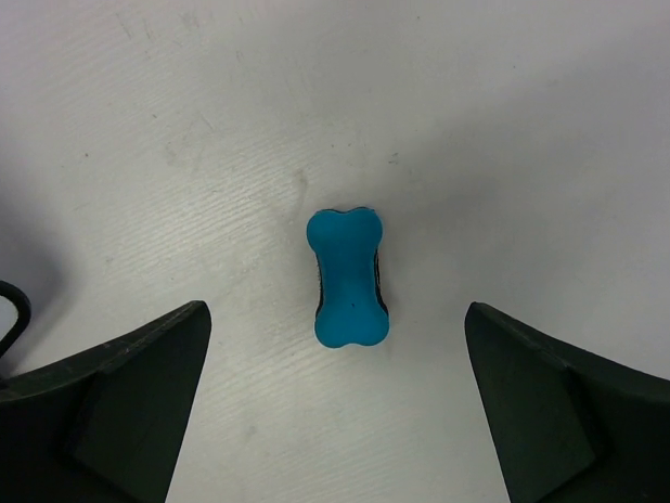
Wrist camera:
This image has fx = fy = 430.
Give me the depth of the spot at pixel (577, 268). Use m. Answer: 0.239 m
How far away does the blue bone-shaped eraser located at (347, 276) sit from the point where this was shot in m? Answer: 0.219 m
Which is more close to camera, the spot at pixel (198, 376) or the spot at pixel (648, 338)? Answer: the spot at pixel (198, 376)
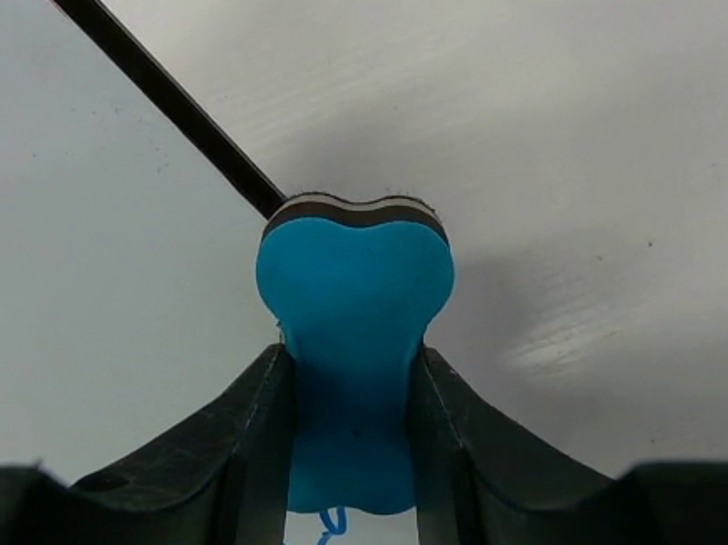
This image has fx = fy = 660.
Give me the depth of the whiteboard located at (22, 204). Use m. Answer: 0.131 m
How far away does the spot at pixel (660, 79) sit from the point where this was shot in m? Answer: 0.212 m
Which is more close to camera, the spot at pixel (213, 47) or the blue bone-shaped eraser located at (353, 306)? Answer: the blue bone-shaped eraser located at (353, 306)
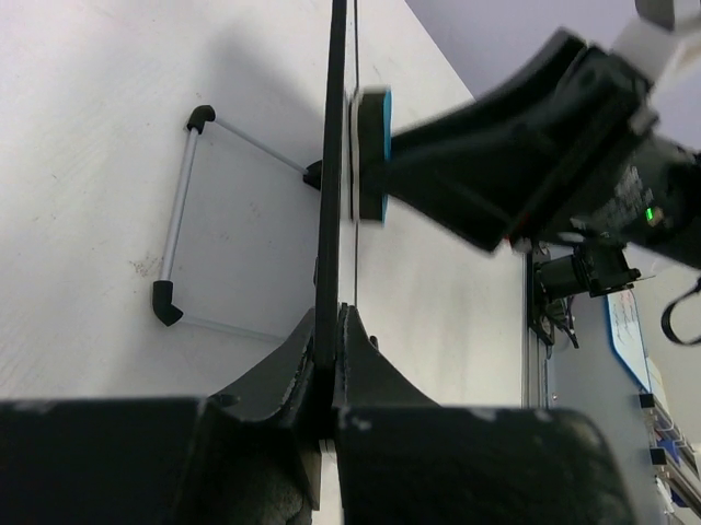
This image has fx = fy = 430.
Give me the depth of the spot at pixel (439, 492). Use m. Answer: 0.030 m
How far away does the spot at pixel (391, 45) sit from the point where this was shot in m? Answer: 0.576 m
